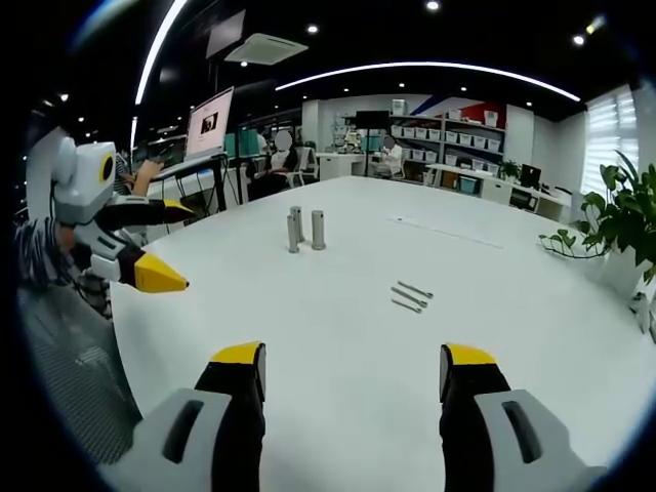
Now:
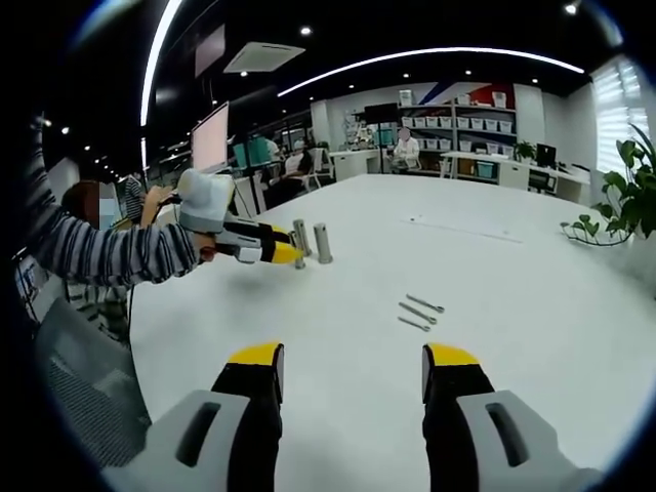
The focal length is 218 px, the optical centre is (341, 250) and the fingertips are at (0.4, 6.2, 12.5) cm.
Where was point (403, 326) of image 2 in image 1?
[395, 308]
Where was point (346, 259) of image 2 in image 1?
[339, 248]
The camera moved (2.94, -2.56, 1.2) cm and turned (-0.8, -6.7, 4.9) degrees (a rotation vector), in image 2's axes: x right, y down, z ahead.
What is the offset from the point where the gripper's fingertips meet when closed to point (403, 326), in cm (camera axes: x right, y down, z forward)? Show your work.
In image 1: (395, 308)
Lens distortion: too large to triangulate
Estimated depth ≈ 21.8 cm
Right of the camera ≈ 6.8 cm
Down from the camera ≈ 8.2 cm
From the fingertips = (right, down, depth) − fingertips = (6.8, 8.2, 21.8) − (0.4, 6.2, 12.5) = (6.4, 2.0, 9.3) cm
Between the fingers? no
